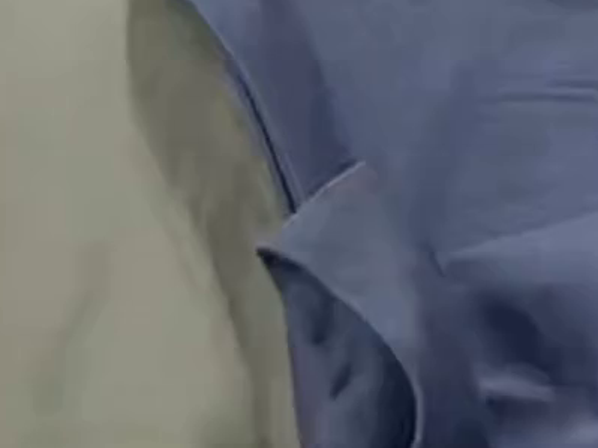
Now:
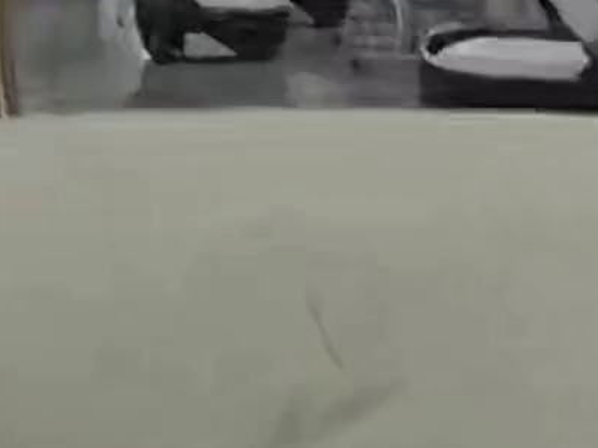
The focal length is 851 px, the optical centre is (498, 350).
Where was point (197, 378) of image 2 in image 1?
[110, 136]
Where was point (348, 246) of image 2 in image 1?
out of view
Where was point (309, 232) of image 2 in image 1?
out of view
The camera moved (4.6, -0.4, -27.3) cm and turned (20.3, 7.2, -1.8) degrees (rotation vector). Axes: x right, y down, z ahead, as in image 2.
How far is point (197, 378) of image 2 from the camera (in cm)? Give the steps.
Same point in image 1: (110, 136)
Lens distortion: too large to triangulate
Estimated depth ≈ 47.3 cm
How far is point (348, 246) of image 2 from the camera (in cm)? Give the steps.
Same point in image 1: out of view, so can't triangulate
Estimated depth ≈ 68.2 cm
